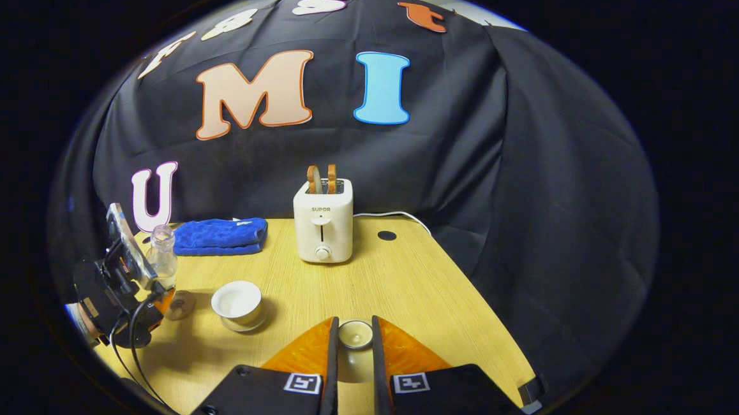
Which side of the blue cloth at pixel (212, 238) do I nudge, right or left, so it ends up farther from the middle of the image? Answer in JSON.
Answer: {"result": "right"}
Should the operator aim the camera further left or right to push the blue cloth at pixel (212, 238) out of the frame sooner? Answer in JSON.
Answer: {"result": "right"}
